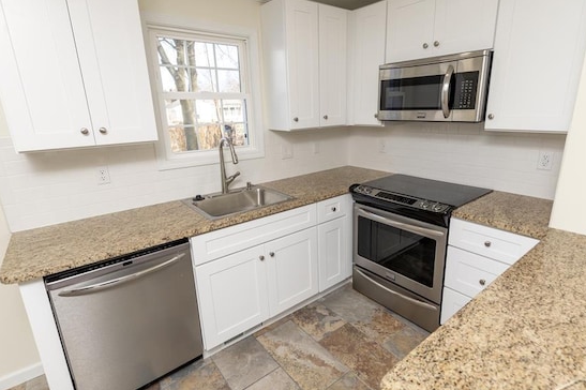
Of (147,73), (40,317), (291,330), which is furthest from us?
(291,330)

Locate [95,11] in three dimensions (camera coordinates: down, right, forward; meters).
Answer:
(-0.91, -0.97, 1.58)

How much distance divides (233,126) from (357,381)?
199cm

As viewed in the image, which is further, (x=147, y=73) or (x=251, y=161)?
(x=251, y=161)

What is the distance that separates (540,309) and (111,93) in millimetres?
2053

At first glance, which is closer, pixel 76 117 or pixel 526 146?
pixel 76 117

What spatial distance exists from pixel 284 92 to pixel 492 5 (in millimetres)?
1409

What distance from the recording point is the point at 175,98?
2242 mm

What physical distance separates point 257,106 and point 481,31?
5.33 ft

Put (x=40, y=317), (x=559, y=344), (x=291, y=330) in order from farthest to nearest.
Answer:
1. (x=291, y=330)
2. (x=40, y=317)
3. (x=559, y=344)

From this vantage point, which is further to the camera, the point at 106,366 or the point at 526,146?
the point at 526,146

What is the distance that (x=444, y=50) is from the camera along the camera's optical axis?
2000 mm

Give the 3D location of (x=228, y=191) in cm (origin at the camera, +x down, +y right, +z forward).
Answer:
(-3, -49, 243)

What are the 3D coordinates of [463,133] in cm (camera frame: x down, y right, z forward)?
(-47, 131, 232)

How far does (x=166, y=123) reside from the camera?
2223mm

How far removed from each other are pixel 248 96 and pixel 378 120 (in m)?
1.08

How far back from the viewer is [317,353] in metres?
2.01

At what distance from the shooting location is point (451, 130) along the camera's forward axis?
2.39m

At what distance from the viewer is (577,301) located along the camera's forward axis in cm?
90

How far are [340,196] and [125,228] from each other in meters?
1.45

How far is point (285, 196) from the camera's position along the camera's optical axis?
2304 millimetres

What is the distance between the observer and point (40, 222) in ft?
6.08

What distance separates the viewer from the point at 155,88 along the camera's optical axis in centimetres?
214
